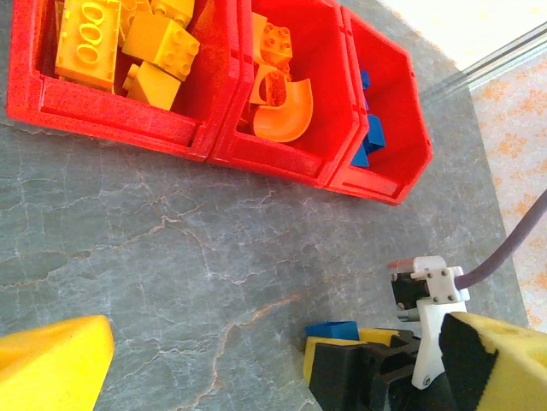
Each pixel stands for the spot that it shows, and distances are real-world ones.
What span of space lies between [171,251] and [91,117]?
10.2 centimetres

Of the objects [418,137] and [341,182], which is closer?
[341,182]

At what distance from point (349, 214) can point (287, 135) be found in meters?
0.126

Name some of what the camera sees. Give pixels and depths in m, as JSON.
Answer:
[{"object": "red containers", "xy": [112, 106], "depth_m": 0.201}]

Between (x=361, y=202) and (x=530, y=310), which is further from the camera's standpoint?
(x=530, y=310)

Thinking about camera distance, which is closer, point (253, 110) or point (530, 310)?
point (253, 110)

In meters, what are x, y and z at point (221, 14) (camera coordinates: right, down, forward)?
(-0.034, -0.137, 0.238)

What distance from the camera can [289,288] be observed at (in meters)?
0.296

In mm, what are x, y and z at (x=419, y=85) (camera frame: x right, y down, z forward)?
(266, -214, 591)

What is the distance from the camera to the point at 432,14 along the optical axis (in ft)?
2.139

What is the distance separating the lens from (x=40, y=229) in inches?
7.84

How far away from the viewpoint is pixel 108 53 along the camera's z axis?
216mm

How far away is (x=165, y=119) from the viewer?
8.65 inches

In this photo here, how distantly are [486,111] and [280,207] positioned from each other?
2.296ft

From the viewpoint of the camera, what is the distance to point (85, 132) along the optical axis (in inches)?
7.96

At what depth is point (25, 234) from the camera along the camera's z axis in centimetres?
19.4

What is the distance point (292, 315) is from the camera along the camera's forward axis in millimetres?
290

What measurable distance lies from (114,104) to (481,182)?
0.663m
